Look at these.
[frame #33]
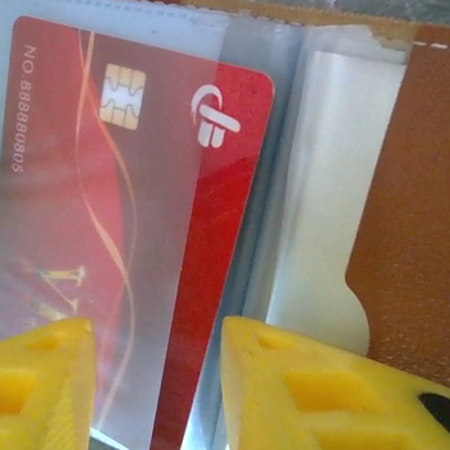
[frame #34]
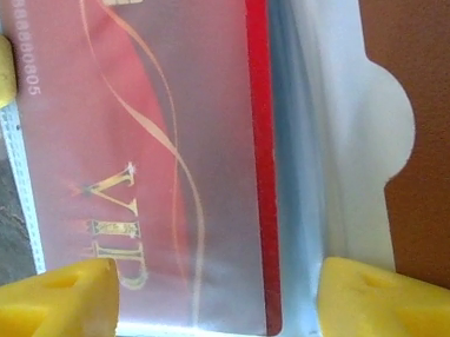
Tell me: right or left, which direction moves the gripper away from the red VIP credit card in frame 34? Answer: right
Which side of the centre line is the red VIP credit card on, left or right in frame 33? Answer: left
